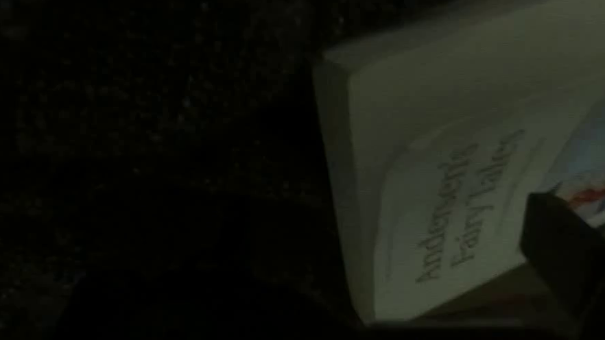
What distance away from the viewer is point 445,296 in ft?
0.78

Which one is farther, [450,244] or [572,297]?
[450,244]

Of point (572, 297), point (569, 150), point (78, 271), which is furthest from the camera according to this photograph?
point (569, 150)

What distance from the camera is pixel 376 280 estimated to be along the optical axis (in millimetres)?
200

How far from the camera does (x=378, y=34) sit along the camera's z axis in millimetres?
154

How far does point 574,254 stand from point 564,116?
5.9 cm

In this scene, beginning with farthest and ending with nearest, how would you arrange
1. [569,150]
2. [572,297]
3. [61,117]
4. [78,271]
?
[569,150] > [78,271] > [572,297] > [61,117]

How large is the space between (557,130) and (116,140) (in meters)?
0.15

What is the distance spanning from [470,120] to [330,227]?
0.249 feet

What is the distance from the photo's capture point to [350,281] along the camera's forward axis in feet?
0.70

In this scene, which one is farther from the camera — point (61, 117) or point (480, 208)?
point (480, 208)

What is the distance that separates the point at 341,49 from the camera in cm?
15.1

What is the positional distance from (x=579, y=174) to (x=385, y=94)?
0.11m

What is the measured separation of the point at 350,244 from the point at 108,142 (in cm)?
10.8

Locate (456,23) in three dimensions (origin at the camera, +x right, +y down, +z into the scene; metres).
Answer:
(0.048, -0.045, 0.154)

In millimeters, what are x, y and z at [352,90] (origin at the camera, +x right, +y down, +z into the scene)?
(15, -23, 145)

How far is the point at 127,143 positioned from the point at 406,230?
108 mm

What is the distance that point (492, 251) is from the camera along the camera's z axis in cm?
22.5

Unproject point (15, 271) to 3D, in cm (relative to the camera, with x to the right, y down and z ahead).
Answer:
(-8.6, 3.0, 15.2)

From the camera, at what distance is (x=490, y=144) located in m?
0.17

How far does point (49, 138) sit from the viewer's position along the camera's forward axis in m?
0.10

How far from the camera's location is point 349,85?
0.14m

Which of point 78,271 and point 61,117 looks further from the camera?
point 78,271
